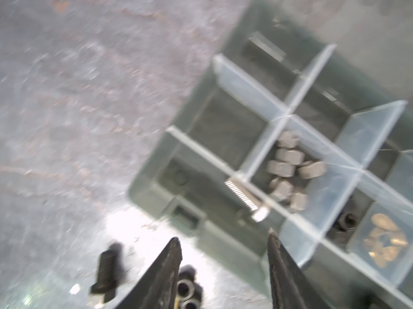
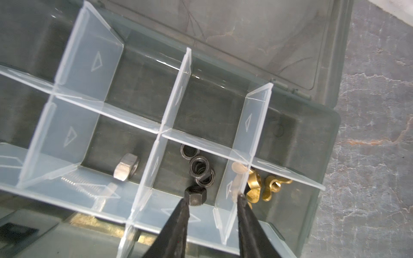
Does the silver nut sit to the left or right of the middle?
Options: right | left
left
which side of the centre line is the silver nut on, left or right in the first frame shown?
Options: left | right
right
